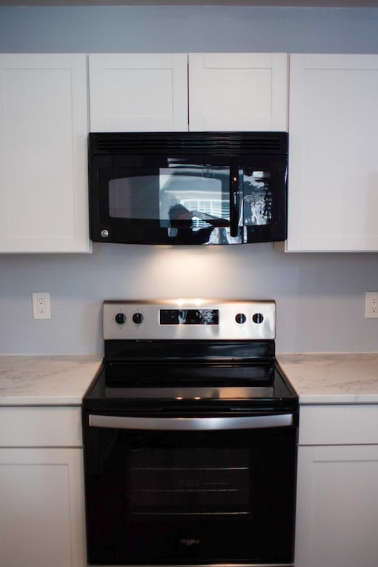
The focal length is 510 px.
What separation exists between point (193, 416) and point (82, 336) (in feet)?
2.62

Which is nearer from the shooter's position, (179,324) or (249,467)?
(249,467)

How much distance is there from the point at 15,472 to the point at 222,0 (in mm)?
2039

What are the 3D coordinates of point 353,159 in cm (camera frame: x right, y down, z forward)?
(64, -48, 197)

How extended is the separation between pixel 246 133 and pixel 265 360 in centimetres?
95

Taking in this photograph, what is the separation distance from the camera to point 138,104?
6.36 ft

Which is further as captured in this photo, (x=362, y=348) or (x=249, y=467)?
(x=362, y=348)

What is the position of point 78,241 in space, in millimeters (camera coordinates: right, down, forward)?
(-434, -164, 1994)

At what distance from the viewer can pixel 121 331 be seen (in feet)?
7.25

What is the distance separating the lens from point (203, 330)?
7.20 ft

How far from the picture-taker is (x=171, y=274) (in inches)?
89.5

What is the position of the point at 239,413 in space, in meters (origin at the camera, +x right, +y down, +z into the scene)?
(0.18, 0.45, 1.73)

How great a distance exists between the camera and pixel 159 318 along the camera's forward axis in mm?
2200

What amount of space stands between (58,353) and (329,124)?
1.51 meters

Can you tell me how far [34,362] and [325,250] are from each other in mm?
1320

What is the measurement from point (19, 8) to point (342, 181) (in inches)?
61.0

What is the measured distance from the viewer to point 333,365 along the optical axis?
7.02ft

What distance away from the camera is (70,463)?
179 cm

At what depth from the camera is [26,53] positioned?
2.01 meters

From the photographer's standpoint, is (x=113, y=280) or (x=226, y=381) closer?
(x=226, y=381)

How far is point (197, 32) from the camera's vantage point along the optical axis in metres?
2.22
